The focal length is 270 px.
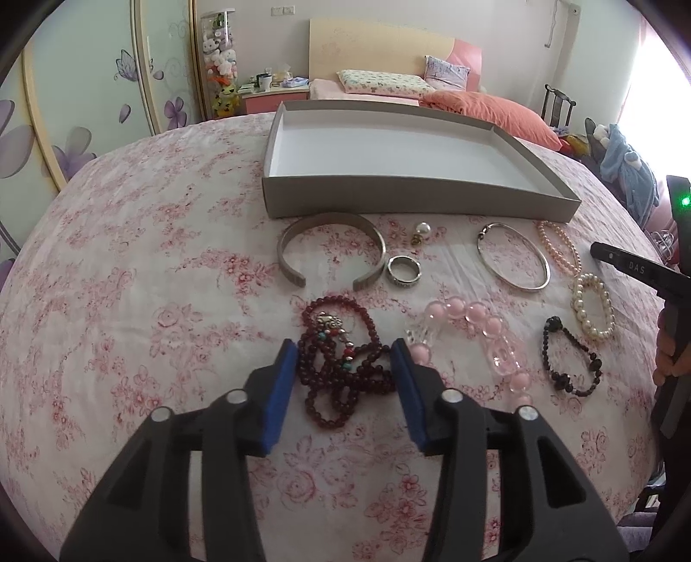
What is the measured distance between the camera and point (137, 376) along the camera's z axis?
109 mm

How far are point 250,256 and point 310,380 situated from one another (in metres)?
0.091

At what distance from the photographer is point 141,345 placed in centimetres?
12.0

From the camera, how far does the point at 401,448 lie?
0.338 ft

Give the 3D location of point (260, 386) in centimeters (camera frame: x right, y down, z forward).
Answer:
(-2.8, 3.5, 8.1)

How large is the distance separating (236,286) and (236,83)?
7.089 feet

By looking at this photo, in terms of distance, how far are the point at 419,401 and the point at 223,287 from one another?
12.7 centimetres

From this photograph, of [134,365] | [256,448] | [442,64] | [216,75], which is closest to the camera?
[256,448]

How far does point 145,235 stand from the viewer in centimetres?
17.3

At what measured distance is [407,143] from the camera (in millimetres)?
285

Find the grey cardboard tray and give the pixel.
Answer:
(410, 200)

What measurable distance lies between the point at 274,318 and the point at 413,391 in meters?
0.087

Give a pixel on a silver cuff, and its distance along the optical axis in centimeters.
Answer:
(330,225), 18.7 centimeters

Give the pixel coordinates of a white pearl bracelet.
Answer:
(594, 309)

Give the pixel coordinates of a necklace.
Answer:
(341,368)

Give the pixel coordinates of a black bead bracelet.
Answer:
(569, 359)

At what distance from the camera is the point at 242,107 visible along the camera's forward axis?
5.112 ft

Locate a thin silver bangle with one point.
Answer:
[514,261]

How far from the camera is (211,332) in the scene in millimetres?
131

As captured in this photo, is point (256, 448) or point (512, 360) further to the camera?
point (512, 360)

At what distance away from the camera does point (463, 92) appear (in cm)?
105.7

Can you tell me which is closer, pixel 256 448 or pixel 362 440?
pixel 256 448

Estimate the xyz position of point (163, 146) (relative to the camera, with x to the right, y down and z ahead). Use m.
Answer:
(-0.268, -0.199, 0.285)
